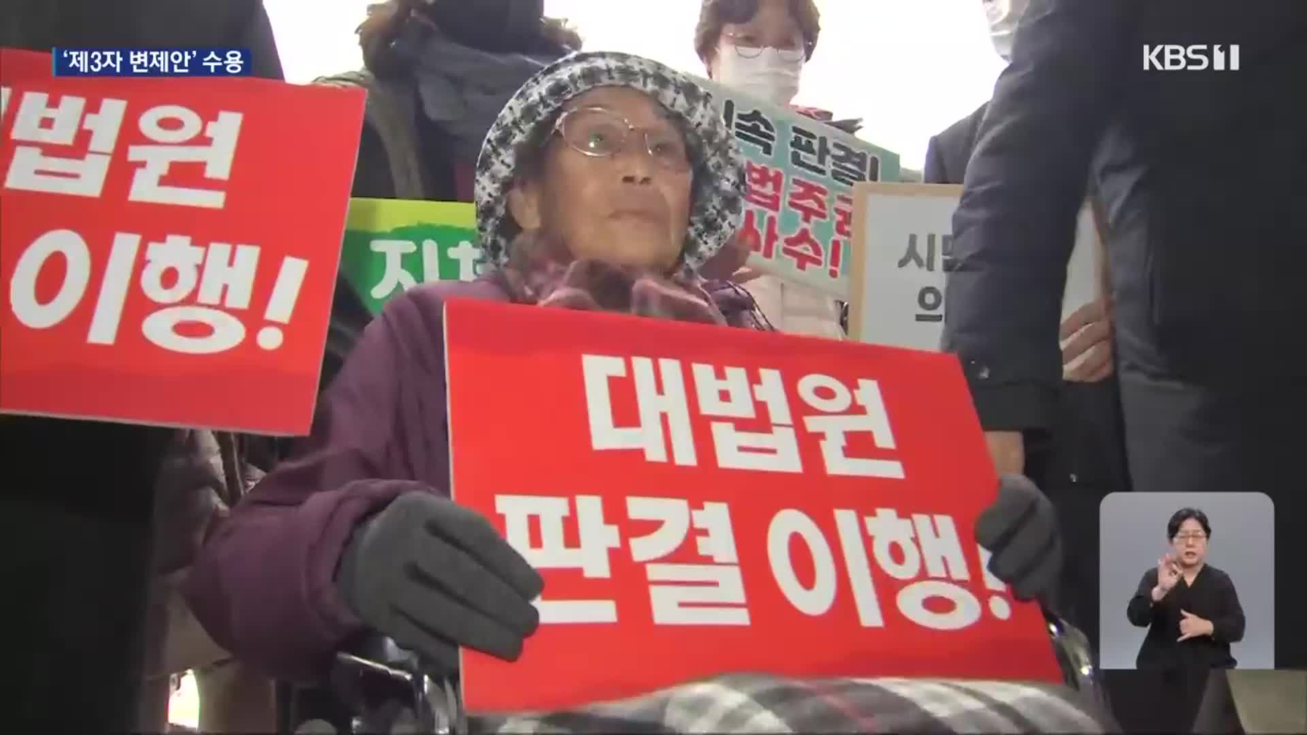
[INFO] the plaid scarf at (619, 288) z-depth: 204 cm
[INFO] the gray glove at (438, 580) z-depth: 169 cm
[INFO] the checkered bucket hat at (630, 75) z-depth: 206 cm
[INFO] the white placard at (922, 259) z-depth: 222 cm
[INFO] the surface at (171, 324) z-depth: 183 cm
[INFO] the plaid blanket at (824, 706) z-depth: 162 cm
